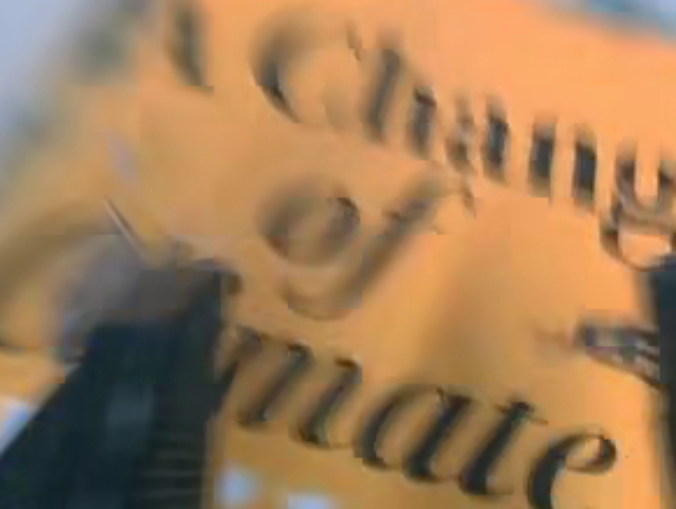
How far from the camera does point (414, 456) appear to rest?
0.140 m

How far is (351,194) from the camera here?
16.9cm

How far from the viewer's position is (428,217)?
0.168 metres

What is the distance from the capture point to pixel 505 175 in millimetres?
177

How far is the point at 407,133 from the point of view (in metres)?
0.180

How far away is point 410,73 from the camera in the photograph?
19.0 centimetres

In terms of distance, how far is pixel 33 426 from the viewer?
0.240ft

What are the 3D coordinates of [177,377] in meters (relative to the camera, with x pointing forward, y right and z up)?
(0.079, -0.014, -0.010)

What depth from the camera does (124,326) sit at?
0.268 ft

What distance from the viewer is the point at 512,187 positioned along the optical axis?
0.576 ft

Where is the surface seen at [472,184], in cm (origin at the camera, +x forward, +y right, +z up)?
(17.4, 2.5, 1.3)
